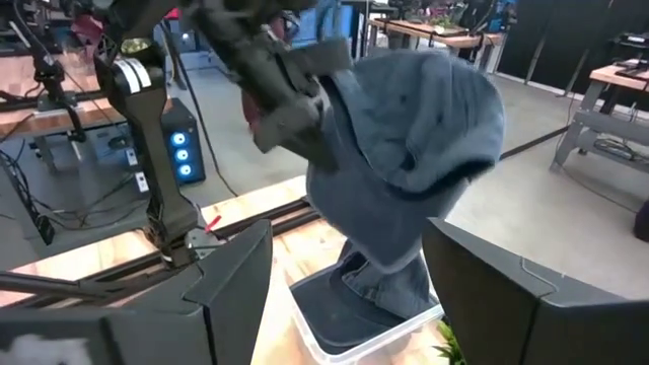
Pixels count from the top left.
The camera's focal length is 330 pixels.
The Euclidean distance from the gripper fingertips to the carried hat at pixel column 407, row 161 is 22 cm.
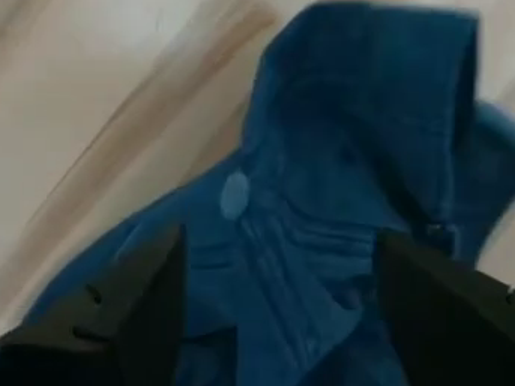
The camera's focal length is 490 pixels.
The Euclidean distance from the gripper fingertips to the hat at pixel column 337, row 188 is 10 cm.
